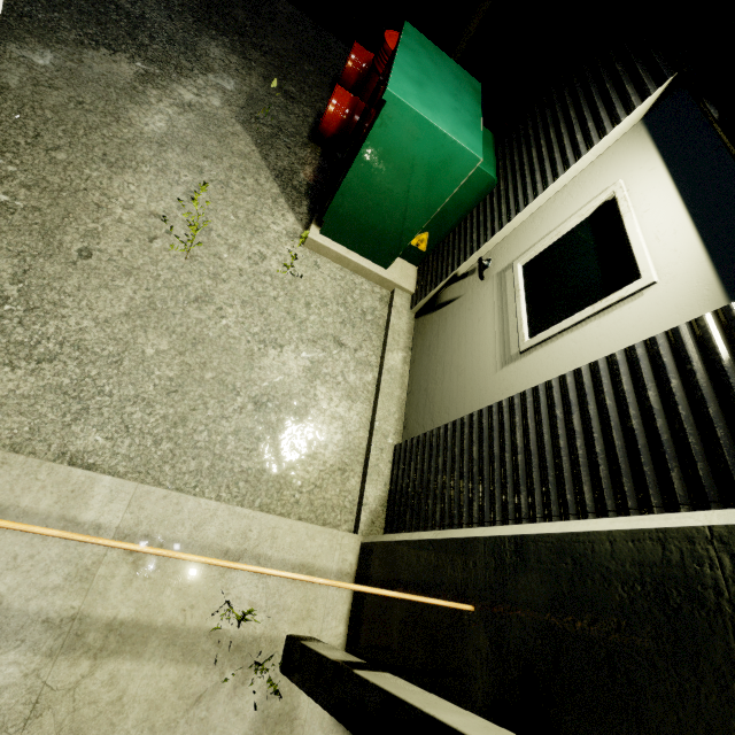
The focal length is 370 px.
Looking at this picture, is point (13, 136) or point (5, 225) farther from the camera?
point (13, 136)

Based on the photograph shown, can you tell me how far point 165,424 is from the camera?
245cm

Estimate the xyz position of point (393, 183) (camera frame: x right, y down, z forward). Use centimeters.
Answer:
(22, -155, 308)

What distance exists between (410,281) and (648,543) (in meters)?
3.28

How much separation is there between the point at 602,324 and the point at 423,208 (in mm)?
1934

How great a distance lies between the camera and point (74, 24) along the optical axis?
11.1ft

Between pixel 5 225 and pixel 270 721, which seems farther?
pixel 5 225

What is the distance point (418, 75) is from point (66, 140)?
2.81 meters

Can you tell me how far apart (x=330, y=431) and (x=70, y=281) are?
211 centimetres

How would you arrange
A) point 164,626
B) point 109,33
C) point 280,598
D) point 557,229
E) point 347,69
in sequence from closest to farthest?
point 164,626 < point 280,598 < point 557,229 < point 109,33 < point 347,69

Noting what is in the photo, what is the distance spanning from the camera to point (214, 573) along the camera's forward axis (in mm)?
2129

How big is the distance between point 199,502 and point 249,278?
74.0 inches

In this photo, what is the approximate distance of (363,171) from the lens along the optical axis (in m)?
3.04

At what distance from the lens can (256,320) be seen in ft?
10.1

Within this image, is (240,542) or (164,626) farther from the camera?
(240,542)

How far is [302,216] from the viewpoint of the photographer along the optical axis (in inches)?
151

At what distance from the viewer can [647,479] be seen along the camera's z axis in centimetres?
138

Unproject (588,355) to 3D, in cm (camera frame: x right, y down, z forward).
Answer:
(113, -6, 189)

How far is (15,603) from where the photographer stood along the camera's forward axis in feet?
5.62

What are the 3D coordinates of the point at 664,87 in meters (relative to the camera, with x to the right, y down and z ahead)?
(1.64, -1.55, 2.03)

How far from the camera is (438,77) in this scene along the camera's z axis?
3.02 metres

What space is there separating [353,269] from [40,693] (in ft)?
11.7

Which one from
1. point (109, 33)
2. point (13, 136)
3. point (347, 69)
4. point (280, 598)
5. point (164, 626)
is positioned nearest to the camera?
point (164, 626)
